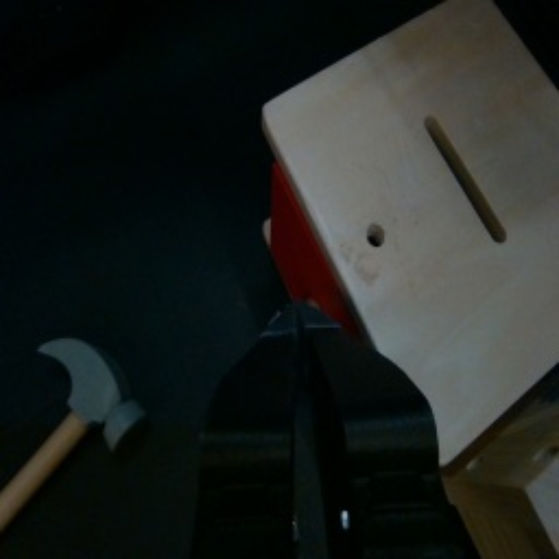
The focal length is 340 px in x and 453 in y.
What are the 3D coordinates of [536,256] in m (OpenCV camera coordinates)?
(0.118, -0.007, 0.157)

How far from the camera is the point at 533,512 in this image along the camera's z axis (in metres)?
0.119

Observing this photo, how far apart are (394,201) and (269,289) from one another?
0.404ft

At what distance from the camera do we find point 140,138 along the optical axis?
11.49 inches

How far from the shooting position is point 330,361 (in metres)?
0.095

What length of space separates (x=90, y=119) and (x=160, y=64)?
0.072m

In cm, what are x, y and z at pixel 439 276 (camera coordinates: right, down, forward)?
(7.1, -0.1, 15.3)

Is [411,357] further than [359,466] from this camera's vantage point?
Yes

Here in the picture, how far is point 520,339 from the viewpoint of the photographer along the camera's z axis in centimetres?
14.8

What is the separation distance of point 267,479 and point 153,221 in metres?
0.234

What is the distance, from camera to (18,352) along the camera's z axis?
0.240m

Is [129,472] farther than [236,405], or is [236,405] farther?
[129,472]

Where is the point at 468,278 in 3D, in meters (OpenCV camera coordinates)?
(0.084, 0.000, 0.153)

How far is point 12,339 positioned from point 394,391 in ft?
0.897

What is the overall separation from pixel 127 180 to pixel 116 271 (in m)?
0.061

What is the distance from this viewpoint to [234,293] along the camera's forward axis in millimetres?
260

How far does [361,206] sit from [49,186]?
0.256m

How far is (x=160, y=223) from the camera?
0.272 m

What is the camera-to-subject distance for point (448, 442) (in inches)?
5.34

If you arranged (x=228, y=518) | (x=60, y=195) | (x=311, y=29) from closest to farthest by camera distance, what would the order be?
(x=228, y=518), (x=60, y=195), (x=311, y=29)

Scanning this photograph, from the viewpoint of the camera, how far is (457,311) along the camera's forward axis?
0.149m

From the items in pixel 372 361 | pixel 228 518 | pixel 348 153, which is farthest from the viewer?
pixel 348 153

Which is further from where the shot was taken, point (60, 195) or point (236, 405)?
point (60, 195)
